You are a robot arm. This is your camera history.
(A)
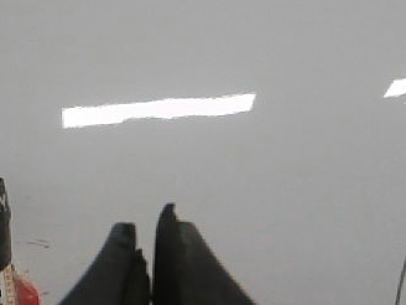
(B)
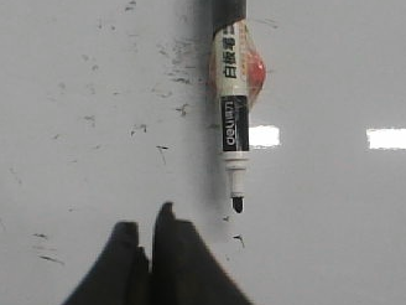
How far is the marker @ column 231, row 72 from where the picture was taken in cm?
30.6
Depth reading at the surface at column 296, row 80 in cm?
33.2
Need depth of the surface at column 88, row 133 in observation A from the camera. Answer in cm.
33.0
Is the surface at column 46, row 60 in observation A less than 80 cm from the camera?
Yes
